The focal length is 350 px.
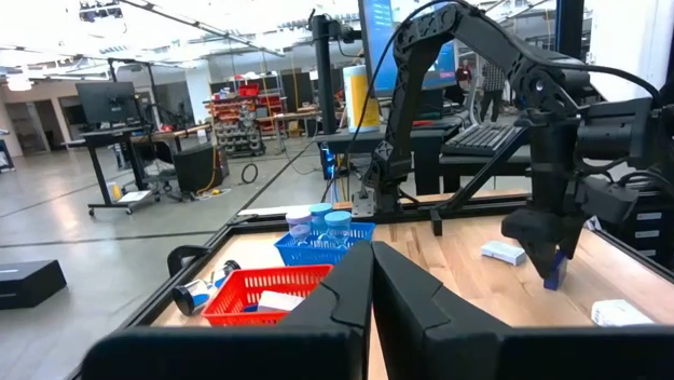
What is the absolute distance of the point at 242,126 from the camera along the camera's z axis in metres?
4.164

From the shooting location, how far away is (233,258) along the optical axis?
64.1cm

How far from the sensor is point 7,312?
1807 millimetres

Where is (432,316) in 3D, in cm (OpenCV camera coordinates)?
(1.7, 2.2, 6.0)

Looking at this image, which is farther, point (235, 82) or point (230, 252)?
point (235, 82)

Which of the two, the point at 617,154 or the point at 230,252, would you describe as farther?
the point at 230,252

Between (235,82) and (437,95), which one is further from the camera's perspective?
(235,82)

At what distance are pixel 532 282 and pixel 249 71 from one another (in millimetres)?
4274

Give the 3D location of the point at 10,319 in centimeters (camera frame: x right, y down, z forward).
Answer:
(-165.3, 65.2, 175.1)

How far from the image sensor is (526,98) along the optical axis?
0.431m

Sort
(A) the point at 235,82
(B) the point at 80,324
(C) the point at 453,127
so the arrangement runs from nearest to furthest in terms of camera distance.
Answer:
(C) the point at 453,127 → (B) the point at 80,324 → (A) the point at 235,82

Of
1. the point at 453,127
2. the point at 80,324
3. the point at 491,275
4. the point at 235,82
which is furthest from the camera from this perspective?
the point at 235,82

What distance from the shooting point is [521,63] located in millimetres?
433

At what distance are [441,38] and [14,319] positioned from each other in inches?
91.82

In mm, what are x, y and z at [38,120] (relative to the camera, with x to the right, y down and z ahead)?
(-3657, -852, 4245)

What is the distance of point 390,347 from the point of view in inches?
3.09

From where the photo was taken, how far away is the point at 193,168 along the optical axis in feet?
10.927

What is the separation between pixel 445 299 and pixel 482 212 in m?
0.680

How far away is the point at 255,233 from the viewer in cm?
74.3

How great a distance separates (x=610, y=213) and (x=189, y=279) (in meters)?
0.593

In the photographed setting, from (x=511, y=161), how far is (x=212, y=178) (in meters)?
3.137

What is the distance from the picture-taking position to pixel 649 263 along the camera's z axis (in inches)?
18.50

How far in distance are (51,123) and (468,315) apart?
5591 millimetres
